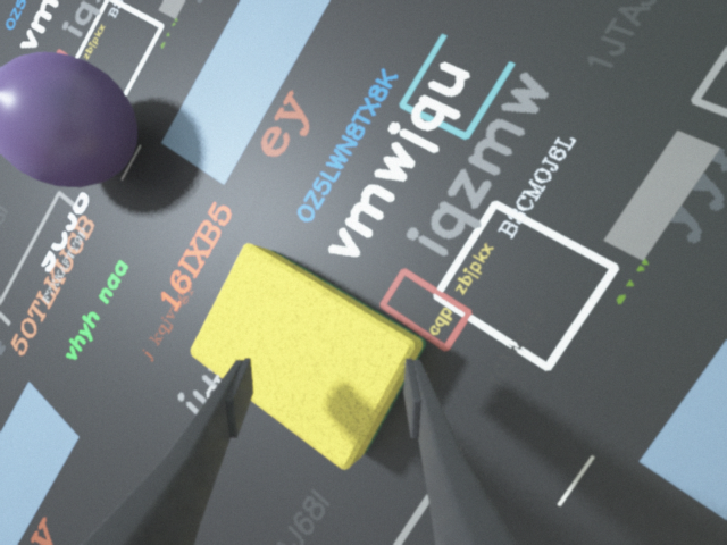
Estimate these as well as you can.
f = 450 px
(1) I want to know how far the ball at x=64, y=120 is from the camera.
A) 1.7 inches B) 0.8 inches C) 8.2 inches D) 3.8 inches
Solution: C
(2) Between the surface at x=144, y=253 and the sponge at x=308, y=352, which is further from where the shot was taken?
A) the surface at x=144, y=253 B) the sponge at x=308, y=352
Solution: A
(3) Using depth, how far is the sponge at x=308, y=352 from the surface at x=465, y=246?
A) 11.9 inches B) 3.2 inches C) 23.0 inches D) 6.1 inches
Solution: B
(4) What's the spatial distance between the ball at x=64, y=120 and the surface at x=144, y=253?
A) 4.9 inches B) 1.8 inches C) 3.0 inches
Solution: C
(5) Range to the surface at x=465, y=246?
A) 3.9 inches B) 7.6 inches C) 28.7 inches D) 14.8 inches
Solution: B
